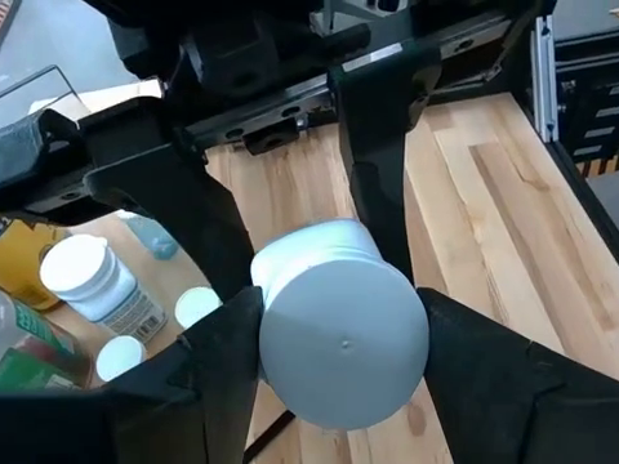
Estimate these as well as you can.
From where the picture was taken, the surface at (495, 435) is about 6.9 cm away.
From where the picture was taken, the surface at (315, 340) is about 9.2 cm away.
From where the picture was taken, the surface at (250, 76) is about 10.8 cm away.
From where the picture was taken, the surface at (437, 129) is about 57.6 cm away.
